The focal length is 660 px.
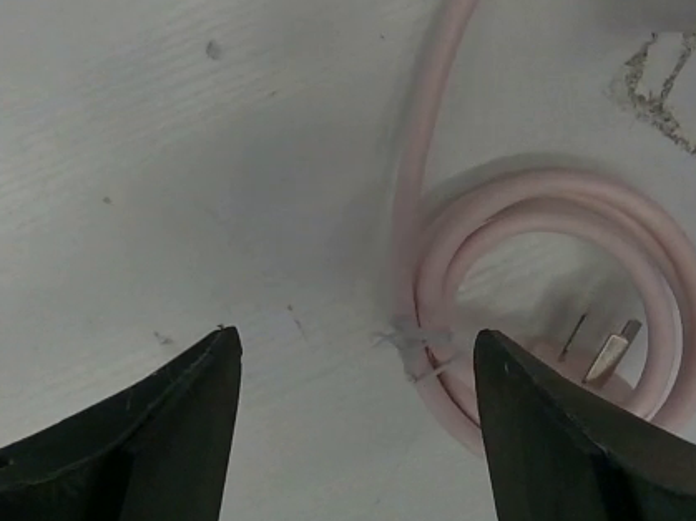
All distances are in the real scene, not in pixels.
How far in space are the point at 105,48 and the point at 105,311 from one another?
0.079m

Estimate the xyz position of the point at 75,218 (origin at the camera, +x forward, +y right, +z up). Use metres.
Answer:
(0.198, -0.082, 0.013)

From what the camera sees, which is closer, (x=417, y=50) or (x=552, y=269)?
(x=417, y=50)

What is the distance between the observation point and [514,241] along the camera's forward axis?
8.17 inches

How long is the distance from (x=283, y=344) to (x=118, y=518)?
0.139m

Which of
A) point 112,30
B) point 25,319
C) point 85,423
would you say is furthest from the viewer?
point 25,319

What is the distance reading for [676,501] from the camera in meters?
0.054

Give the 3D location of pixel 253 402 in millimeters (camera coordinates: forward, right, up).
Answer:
(220, -32, -48)

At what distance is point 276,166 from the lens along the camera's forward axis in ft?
0.646

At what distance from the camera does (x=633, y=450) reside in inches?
3.12

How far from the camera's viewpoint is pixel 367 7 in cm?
18.5

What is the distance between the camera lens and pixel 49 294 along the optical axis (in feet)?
0.671

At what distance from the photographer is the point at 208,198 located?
0.651 feet

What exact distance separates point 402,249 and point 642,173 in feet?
0.260

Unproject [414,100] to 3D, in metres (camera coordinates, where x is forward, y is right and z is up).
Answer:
(0.193, 0.020, 0.047)

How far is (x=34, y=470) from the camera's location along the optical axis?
7.0cm

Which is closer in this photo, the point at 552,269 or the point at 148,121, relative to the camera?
the point at 148,121

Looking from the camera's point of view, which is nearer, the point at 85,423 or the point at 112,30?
the point at 85,423

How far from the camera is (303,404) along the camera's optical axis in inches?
8.72

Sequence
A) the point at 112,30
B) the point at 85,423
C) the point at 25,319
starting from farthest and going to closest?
1. the point at 25,319
2. the point at 112,30
3. the point at 85,423

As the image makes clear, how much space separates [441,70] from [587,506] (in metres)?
0.137

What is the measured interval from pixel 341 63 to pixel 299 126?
0.022 meters

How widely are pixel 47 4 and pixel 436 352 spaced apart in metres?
0.146
